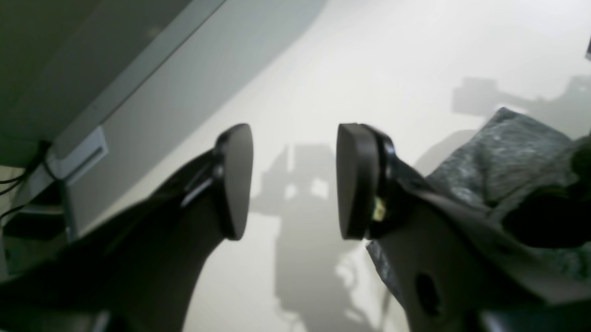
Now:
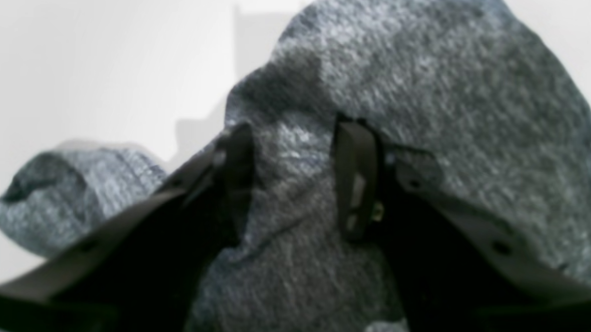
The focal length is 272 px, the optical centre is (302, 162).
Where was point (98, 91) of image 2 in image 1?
hidden
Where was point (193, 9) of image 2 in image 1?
[430, 138]
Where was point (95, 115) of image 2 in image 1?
hidden
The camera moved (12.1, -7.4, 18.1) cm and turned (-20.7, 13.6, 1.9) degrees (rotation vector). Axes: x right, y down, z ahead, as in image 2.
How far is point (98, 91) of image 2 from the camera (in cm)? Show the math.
Same point in image 1: hidden, so can't triangulate
Estimated depth ≈ 13.9 cm
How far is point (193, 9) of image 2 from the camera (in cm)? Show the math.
Same point in image 1: (430, 138)
Lens distortion: small
Without the rotation = (430, 138) rotated by (20.7, -13.6, -1.9) degrees = (364, 34)
Parallax in x = 364 − 193 = 171 px
Pixels from centre = 364 − 302 = 62 px
Depth = (focal length × move right − pixels from centre × move ahead) ÷ parallax = (272 × 12.1 − 62 × 18.1) ÷ 171 = (3291.2 − 1122.2) ÷ 171 = 2169 ÷ 171 = 12.7 cm
